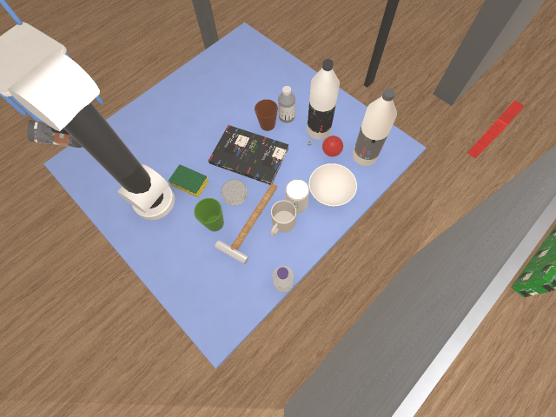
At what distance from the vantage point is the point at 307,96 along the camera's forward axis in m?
1.296

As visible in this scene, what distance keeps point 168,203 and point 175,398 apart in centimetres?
108.4

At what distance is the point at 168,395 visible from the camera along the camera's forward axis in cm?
161.9

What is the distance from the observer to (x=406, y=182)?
2.041 meters

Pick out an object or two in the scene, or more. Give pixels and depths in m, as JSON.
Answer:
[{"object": "bowl", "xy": [333, 185], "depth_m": 1.135}, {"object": "cup", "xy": [209, 214], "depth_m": 1.089}, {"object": "hammer", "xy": [246, 228], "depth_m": 1.059}]

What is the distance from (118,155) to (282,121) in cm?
62.2

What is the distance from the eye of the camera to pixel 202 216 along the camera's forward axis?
1060 mm

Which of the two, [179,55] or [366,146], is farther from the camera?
[179,55]

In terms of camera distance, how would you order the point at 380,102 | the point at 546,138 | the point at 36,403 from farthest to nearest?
the point at 546,138, the point at 36,403, the point at 380,102

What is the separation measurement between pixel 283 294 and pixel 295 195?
301mm

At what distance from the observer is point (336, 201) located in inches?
43.69

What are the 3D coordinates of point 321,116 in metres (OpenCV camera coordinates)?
(0.142, -0.303, 1.098)

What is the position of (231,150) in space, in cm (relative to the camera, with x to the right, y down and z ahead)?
(-16.6, -20.6, 118.3)

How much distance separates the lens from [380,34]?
1.962m

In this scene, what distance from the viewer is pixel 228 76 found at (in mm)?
1350

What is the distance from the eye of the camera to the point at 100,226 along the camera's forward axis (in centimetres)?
110.4

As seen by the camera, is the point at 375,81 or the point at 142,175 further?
the point at 375,81

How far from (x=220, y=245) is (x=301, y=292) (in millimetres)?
887
